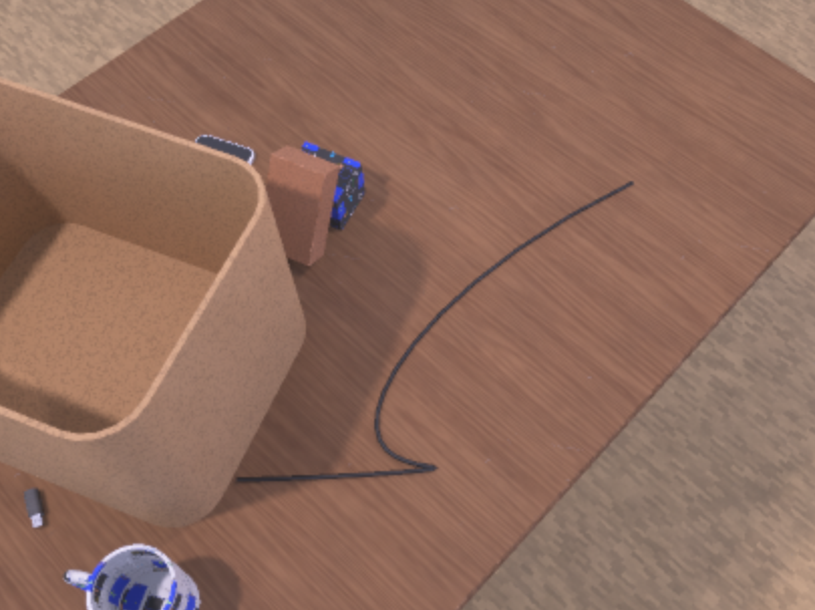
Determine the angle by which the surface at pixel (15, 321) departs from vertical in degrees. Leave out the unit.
90

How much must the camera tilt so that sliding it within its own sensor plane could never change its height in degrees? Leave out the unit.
28

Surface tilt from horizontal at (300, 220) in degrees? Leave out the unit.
57

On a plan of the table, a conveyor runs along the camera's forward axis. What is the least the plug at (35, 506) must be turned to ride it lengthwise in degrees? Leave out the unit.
18

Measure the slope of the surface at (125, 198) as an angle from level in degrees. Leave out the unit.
90

